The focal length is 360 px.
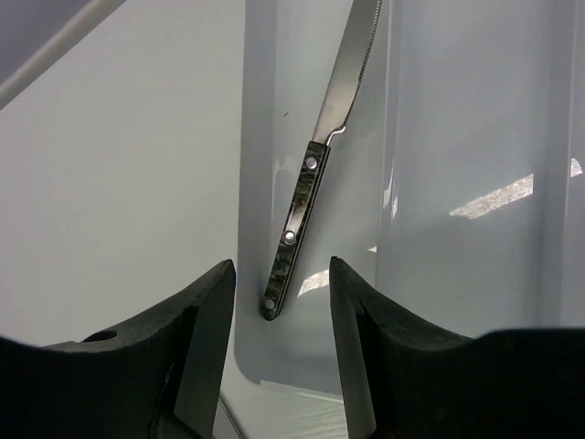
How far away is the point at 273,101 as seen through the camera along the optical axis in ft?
0.815

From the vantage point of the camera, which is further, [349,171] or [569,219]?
[349,171]

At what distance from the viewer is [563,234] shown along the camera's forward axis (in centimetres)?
18.0

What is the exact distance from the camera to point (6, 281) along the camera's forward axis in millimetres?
363

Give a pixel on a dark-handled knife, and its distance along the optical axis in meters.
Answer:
(306, 198), 0.226 meters

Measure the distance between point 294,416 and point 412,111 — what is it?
206 millimetres

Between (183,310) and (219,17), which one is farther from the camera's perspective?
(219,17)

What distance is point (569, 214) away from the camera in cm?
17.9

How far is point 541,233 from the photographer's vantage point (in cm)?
18.4

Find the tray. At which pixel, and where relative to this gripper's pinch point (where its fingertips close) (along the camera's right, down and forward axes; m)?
(475, 111), offset (0.105, -0.080, 0.049)

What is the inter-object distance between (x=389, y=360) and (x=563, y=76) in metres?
0.198

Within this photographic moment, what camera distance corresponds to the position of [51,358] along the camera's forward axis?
4.2 cm

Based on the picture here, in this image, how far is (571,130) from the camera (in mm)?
180

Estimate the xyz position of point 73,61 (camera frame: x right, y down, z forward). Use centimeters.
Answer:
(-21.2, -15.4, 34.4)

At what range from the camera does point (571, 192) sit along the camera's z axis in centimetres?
17.9

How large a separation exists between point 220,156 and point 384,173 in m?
0.121

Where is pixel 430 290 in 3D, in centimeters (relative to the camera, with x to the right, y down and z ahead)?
(7.6, 3.8, 20.3)

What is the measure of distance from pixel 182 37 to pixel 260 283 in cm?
20.7

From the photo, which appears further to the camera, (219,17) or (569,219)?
(219,17)
